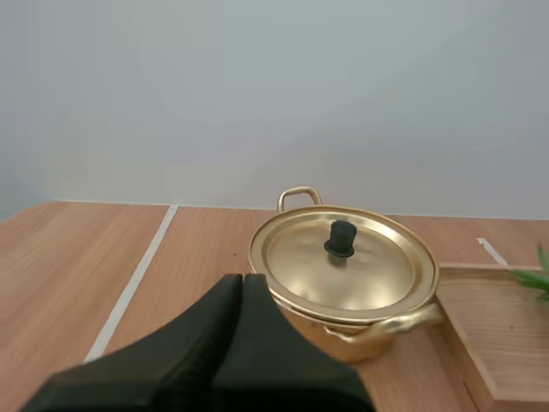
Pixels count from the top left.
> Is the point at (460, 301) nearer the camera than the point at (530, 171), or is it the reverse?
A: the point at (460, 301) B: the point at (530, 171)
A
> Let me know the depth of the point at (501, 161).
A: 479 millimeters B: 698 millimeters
A
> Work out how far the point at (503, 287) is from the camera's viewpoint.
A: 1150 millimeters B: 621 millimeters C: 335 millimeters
C
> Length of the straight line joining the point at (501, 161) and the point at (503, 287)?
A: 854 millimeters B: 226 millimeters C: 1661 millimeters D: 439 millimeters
B
